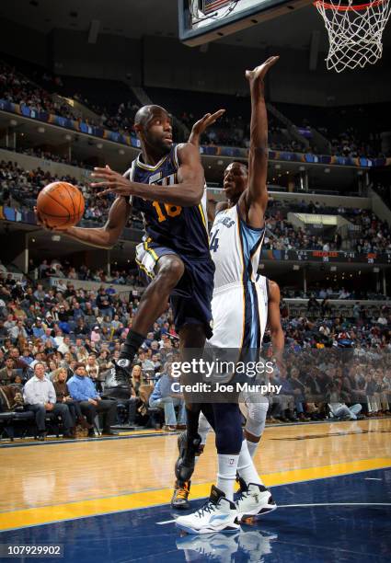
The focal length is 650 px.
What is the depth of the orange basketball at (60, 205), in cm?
369.7
